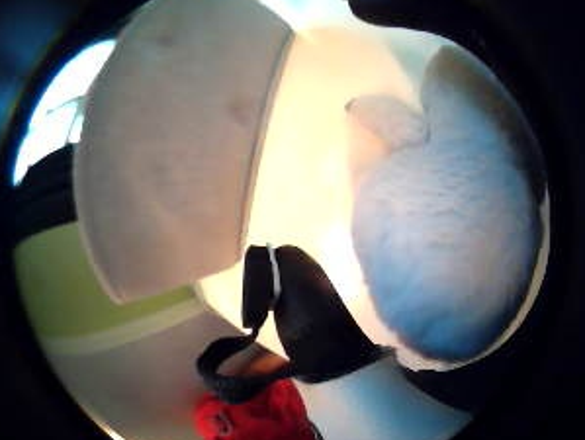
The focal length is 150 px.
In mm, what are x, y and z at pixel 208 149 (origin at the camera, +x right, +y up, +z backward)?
(-65, 56, -100)

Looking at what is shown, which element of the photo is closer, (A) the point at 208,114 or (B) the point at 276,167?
(A) the point at 208,114

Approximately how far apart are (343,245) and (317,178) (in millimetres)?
61

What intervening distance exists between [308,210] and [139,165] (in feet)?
0.460

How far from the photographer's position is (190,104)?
72mm

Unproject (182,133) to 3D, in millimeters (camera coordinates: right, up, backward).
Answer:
(-76, 61, -79)

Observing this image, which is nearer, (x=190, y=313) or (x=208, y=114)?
(x=208, y=114)

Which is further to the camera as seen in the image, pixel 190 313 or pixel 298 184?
pixel 190 313

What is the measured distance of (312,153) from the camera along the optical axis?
12.7 centimetres

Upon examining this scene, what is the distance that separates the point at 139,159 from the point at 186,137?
0.038m

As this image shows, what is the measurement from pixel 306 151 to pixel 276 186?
0.148ft

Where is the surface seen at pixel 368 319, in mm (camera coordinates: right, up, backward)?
(78, -97, -127)

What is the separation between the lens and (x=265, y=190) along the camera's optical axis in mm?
156

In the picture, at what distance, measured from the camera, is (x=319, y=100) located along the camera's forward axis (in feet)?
0.366

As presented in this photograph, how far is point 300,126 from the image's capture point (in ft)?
0.412

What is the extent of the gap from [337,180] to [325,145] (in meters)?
0.032

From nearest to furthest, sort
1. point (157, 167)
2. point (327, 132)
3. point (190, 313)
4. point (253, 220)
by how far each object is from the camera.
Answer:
1. point (157, 167)
2. point (327, 132)
3. point (253, 220)
4. point (190, 313)

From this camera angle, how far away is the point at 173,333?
0.255 m

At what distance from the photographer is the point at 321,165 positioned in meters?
0.126

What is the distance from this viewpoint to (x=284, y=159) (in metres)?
0.140

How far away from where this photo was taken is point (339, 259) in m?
0.133

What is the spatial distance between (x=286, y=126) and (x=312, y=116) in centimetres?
2.7

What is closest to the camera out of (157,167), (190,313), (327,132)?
(157,167)
